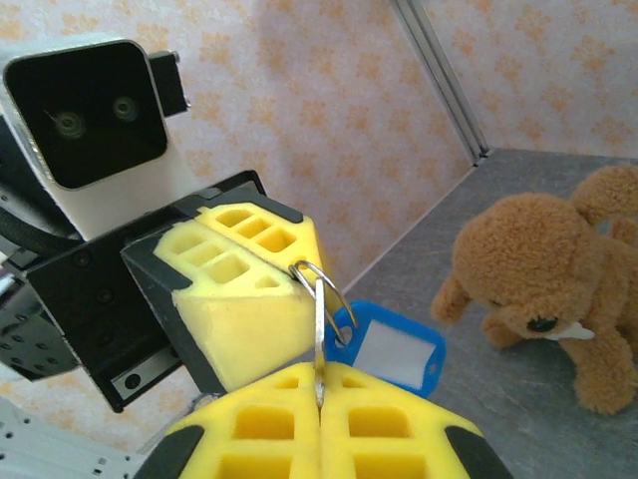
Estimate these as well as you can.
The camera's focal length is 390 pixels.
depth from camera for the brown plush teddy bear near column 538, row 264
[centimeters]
30.2 centimeters
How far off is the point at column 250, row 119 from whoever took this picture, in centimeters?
67.9 centimeters
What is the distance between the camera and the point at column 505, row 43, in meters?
0.622 meters
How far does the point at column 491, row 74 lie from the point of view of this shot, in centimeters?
69.1 centimeters
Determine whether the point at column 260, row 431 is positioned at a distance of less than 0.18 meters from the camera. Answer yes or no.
yes
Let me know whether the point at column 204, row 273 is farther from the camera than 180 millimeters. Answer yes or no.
no
